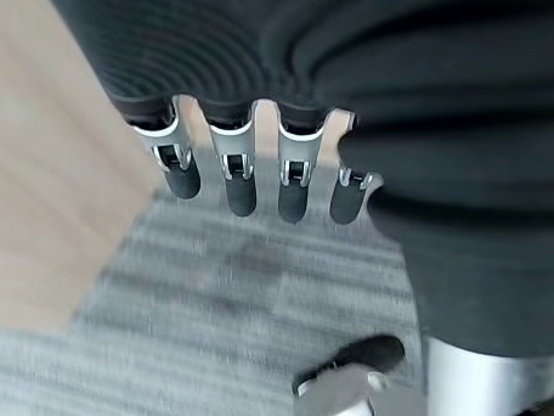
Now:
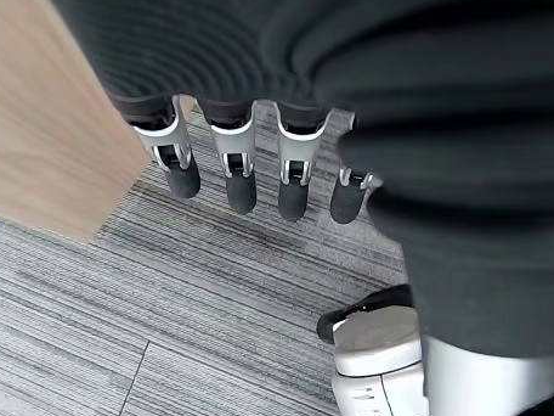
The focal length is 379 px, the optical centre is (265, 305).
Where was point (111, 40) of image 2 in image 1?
on the gripper
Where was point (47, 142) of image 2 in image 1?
[8, 250]
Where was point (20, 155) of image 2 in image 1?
out of view
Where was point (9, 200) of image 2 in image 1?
out of view
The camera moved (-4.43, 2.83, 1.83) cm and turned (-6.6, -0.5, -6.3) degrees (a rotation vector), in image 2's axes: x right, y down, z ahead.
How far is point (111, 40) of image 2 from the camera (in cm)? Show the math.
Same point in image 1: it moves with the camera, so can't triangulate
Estimated depth: about 5.9 cm
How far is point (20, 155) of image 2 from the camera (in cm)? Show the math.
Same point in image 1: out of view, so can't triangulate
Estimated depth: about 38.6 cm
